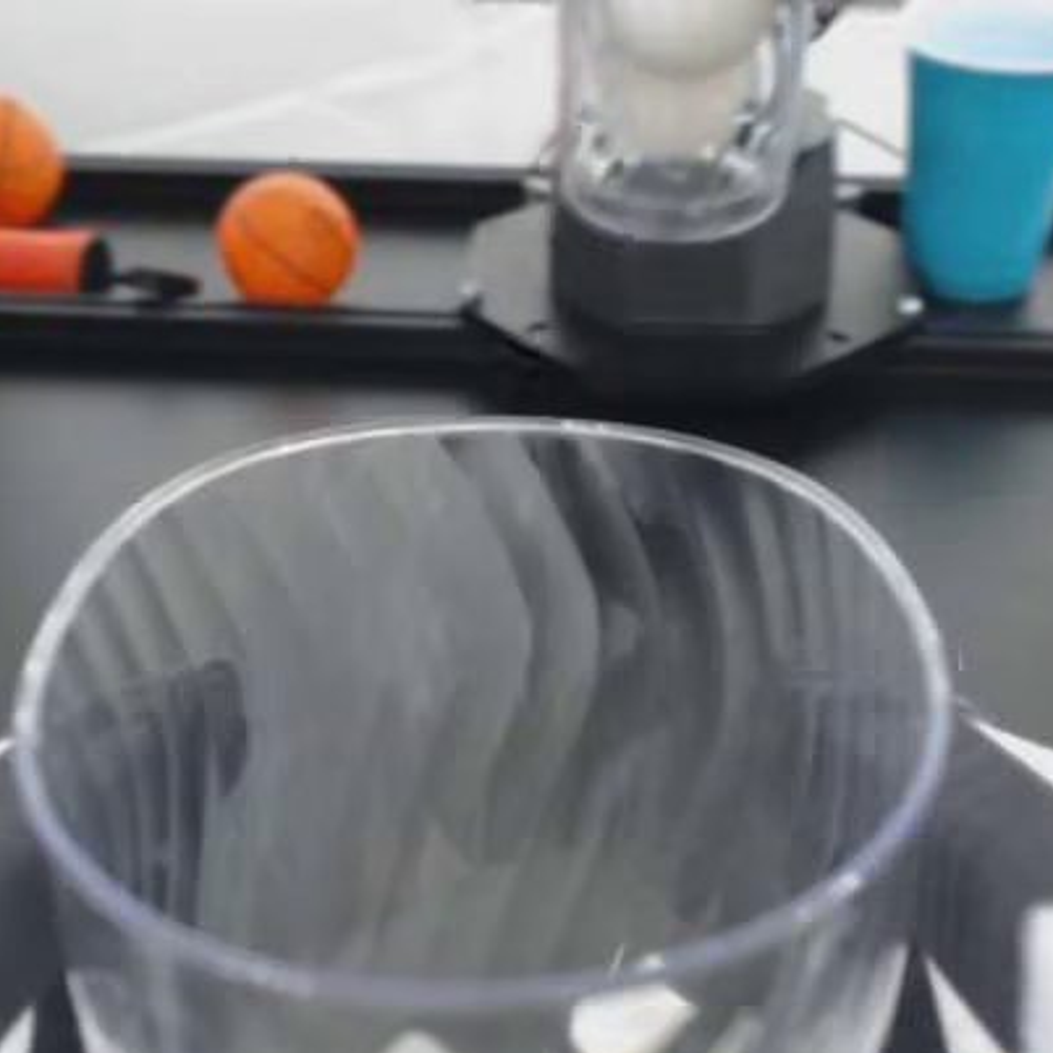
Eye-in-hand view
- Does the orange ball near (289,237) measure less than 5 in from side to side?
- yes
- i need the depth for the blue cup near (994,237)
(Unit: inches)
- Around 29.6 in.
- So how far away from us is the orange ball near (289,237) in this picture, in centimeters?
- The camera is 74.3 cm from the orange ball near (289,237).
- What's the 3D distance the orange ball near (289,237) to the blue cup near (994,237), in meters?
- It comes to 0.316 m.
